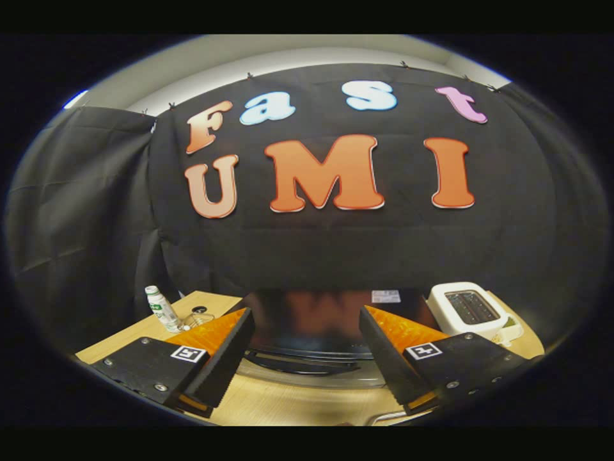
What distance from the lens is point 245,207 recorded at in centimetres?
78.2

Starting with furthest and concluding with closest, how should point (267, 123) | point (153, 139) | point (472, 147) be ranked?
point (153, 139) > point (267, 123) > point (472, 147)

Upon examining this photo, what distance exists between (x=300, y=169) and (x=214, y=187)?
39.0 centimetres

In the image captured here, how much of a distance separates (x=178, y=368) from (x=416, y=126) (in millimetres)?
792

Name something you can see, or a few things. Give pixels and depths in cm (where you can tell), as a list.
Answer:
- wooden table (288,404)
- white slot toaster (468,310)
- dark curved handle (307,367)
- small clear glass (199,317)
- toaster oven (333,320)
- green label (161,309): 51.0 cm

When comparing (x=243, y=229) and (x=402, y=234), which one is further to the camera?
(x=243, y=229)

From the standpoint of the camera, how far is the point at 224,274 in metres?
0.89

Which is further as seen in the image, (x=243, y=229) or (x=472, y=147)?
(x=243, y=229)

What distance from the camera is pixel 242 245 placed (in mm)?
818

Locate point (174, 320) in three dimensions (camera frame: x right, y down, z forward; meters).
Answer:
(-0.449, 0.341, 0.540)

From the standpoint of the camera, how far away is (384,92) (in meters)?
0.55

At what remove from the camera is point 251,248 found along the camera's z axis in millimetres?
807

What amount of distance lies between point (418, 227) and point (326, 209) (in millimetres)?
312

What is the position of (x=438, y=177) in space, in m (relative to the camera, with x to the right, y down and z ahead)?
(0.419, -0.201, 0.556)

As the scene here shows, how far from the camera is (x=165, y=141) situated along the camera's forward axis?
0.85m

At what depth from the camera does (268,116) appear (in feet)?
2.27

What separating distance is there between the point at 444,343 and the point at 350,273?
2.110ft

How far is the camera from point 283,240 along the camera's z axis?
0.76 metres
